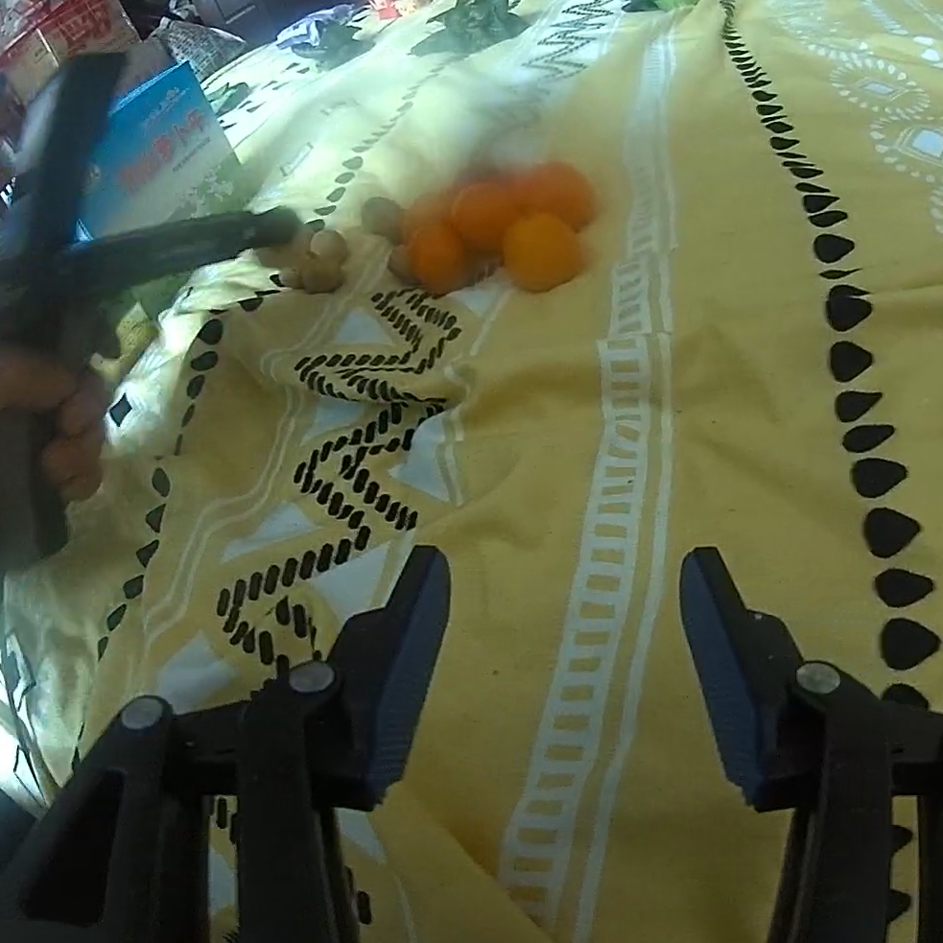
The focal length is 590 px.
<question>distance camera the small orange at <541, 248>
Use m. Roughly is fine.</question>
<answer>0.27m</answer>
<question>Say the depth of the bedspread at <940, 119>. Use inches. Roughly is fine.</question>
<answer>11in</answer>
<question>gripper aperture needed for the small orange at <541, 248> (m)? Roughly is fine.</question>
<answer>0.04m</answer>
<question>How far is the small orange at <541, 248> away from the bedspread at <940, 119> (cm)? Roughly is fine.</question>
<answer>27cm</answer>
